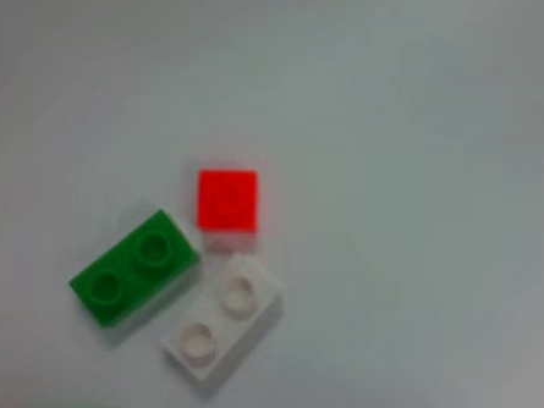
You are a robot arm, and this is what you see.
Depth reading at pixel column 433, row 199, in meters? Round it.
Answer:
Approx. 0.20 m.
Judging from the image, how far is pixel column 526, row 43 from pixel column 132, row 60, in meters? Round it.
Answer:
Approx. 0.11 m.
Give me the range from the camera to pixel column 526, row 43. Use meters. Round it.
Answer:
Approx. 0.21 m.
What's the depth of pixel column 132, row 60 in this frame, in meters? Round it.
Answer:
Approx. 0.21 m.
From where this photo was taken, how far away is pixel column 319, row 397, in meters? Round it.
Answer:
Approx. 0.20 m.
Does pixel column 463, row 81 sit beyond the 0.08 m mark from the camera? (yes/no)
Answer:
Yes.
